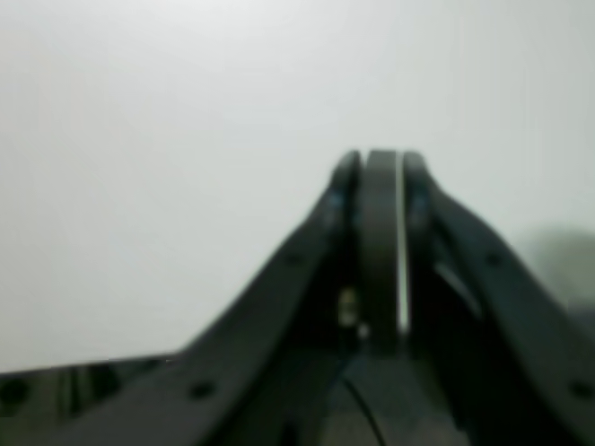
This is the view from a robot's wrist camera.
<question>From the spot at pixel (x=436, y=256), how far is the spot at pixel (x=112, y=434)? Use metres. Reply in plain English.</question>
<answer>The 3D distance between the spot at pixel (x=436, y=256) and the spot at pixel (x=112, y=434) comes to 0.058 m.</answer>
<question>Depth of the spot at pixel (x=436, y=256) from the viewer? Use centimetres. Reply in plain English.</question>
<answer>Looking through the camera, the spot at pixel (x=436, y=256) is about 8.9 cm away.</answer>
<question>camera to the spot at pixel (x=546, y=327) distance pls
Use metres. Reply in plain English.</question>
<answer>The spot at pixel (x=546, y=327) appears at a camera distance of 0.063 m.</answer>
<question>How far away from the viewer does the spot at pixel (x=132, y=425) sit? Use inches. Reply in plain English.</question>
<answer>Measured from the camera, the spot at pixel (x=132, y=425) is 2.2 in away.</answer>
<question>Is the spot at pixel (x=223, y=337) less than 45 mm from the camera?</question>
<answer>No.</answer>
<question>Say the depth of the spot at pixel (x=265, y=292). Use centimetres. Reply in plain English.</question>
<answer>Measured from the camera, the spot at pixel (x=265, y=292) is 8.0 cm away.</answer>
